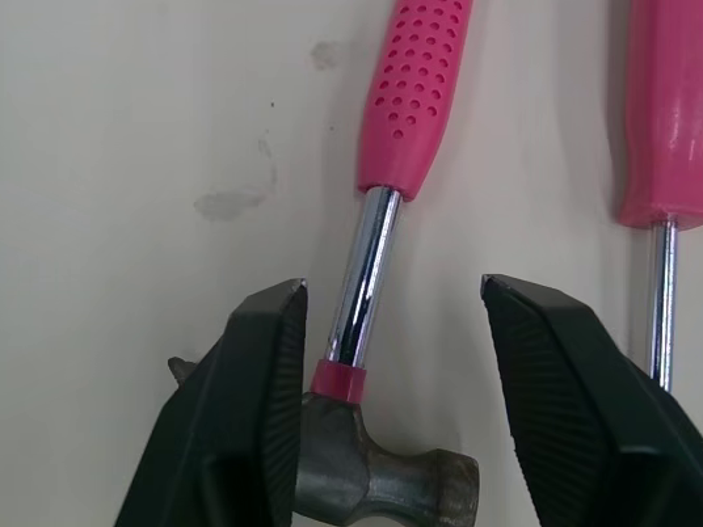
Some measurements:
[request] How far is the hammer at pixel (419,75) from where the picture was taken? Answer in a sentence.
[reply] The camera is 127 mm from the hammer at pixel (419,75).
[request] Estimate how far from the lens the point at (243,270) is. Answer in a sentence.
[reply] That's 125 mm.
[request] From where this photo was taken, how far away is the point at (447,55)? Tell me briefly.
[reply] Maybe 129 mm.
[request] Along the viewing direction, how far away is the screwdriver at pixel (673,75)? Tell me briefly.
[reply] Around 118 mm.
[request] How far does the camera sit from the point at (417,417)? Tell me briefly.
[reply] 114 mm from the camera.
